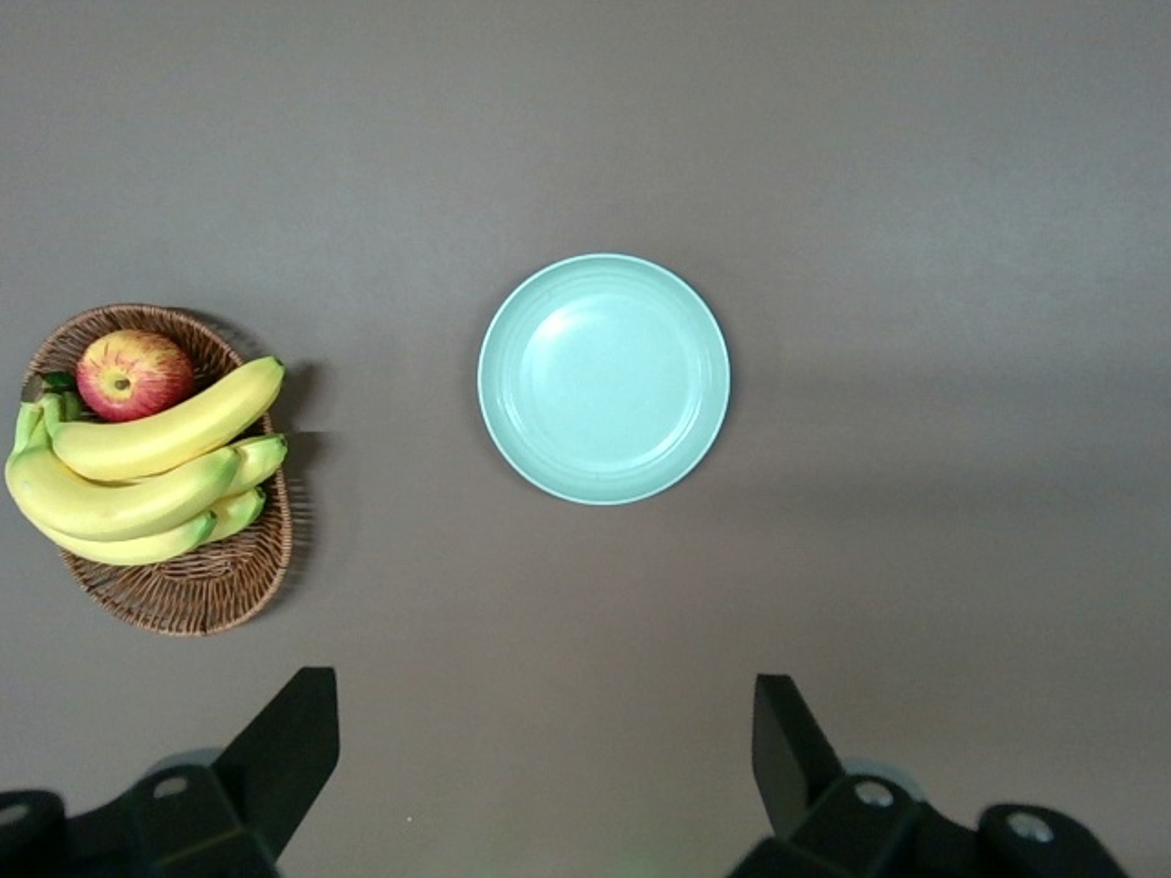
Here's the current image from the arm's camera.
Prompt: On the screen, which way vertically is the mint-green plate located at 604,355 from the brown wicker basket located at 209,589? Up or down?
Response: up

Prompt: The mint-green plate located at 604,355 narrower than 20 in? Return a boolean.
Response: True

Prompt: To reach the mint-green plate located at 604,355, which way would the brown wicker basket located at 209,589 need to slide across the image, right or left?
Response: right

